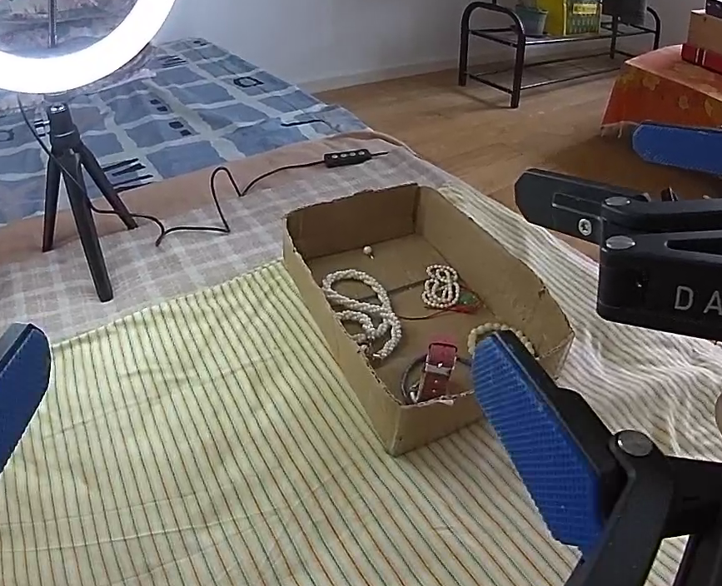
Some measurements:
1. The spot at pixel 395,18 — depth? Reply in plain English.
Somewhere near 194.1 cm.
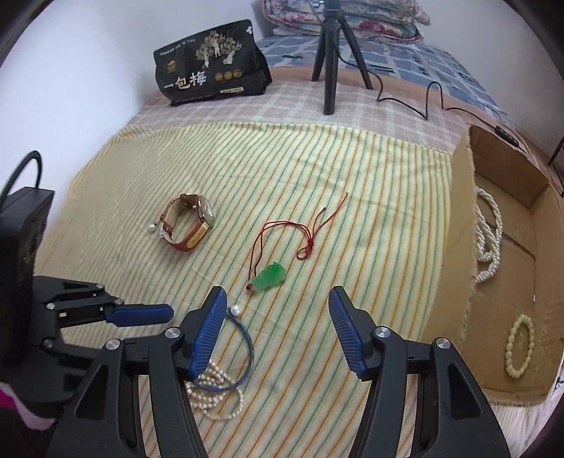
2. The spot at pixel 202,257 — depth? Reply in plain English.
Somewhere near 18.9 cm.
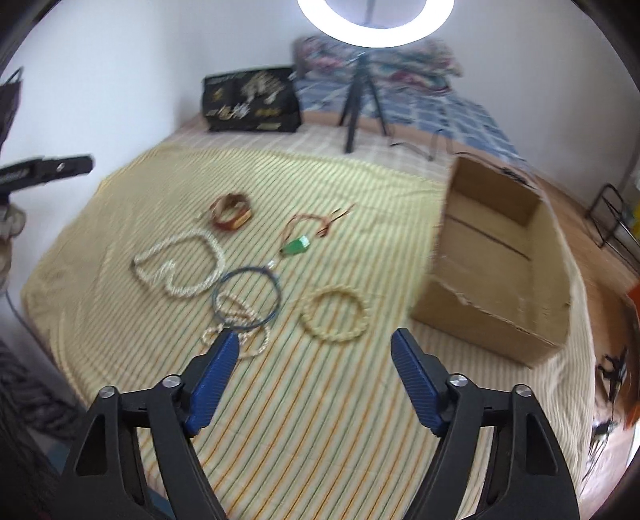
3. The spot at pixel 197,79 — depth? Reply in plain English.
Somewhere near 50.1 cm.
